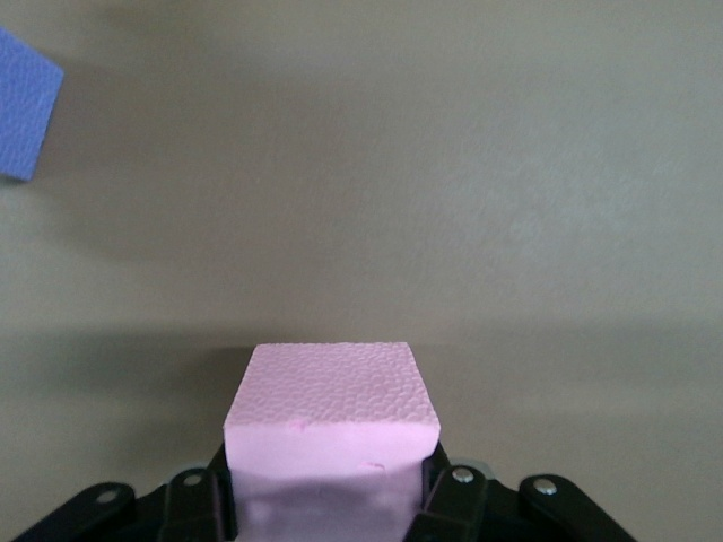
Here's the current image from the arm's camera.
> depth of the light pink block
about 12.3 cm
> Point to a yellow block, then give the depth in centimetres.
This image doesn't seem to have a yellow block in it.
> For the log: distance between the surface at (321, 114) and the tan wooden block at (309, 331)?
I can't see the tan wooden block here.
